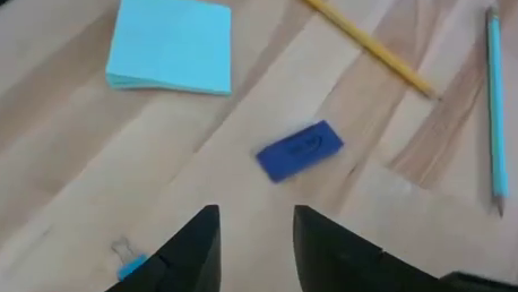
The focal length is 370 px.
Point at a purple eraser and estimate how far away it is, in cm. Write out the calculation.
Location: (300, 152)
Opposite edges: (291, 135), (308, 168)
Apparent size = sqrt((308 - 291)**2 + (168 - 135)**2) = 37 px
Real size ~ 2.4 cm
Depth = focal length * real size / apparent size = 370 * 2.4 / 37 = 24.0 cm
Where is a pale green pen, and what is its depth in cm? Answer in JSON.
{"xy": [492, 104], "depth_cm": 25.7}
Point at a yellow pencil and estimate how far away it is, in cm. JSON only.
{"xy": [351, 28], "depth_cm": 28.7}
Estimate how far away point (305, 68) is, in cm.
26.6
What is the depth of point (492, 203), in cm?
22.0
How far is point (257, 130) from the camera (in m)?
0.236
